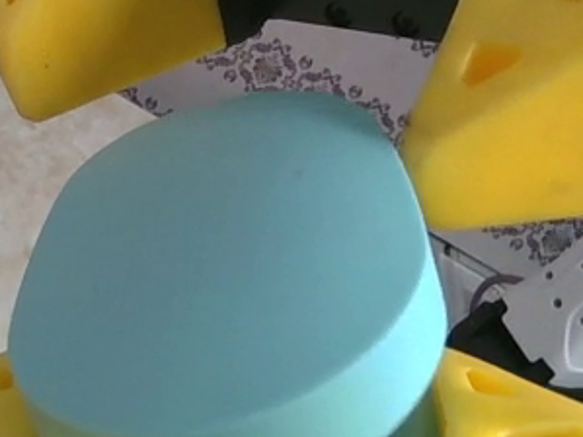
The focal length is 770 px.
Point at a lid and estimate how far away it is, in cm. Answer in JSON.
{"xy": [229, 330], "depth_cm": 6.4}
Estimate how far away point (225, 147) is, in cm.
8.5
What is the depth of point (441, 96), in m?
0.085
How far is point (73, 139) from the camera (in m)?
0.673
